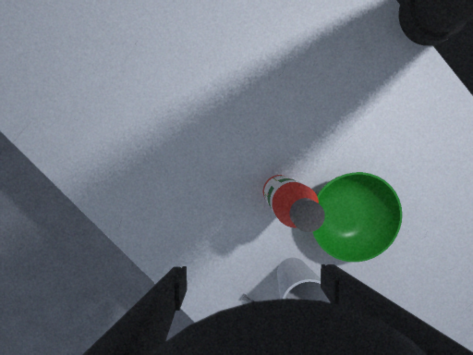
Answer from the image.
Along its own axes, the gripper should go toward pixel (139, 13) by 14 cm left and 27 cm up.
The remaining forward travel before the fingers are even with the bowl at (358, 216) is 24 cm.
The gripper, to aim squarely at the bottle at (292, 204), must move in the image up.
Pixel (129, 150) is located 30 cm from the end effector's fingertips.
